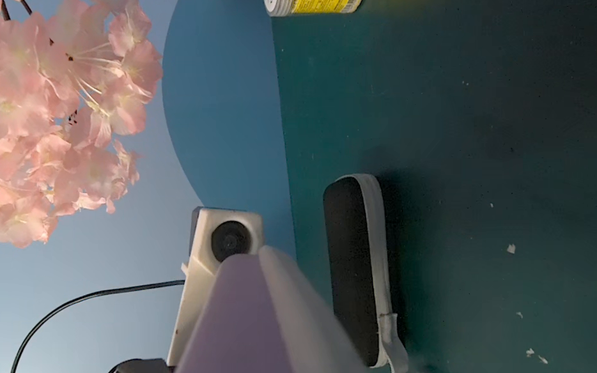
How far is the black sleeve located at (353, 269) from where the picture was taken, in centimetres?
41.7 centimetres
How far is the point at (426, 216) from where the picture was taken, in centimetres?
35.5 centimetres
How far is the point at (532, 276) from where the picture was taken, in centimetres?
26.0 centimetres
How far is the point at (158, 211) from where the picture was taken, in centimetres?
74.3 centimetres
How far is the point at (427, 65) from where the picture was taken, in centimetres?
34.3 centimetres
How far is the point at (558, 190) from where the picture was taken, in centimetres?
24.2 centimetres
